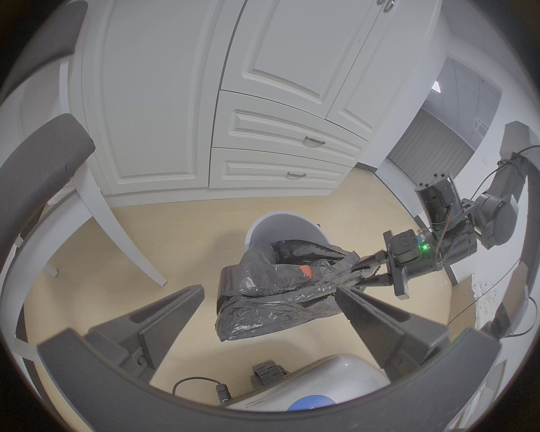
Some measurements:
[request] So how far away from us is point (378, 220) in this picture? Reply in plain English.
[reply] That's 105.8 centimeters.
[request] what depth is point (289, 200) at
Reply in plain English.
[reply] The camera is 81.9 centimeters from point (289, 200).
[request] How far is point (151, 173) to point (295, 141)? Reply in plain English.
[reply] Looks like 54.9 centimeters.
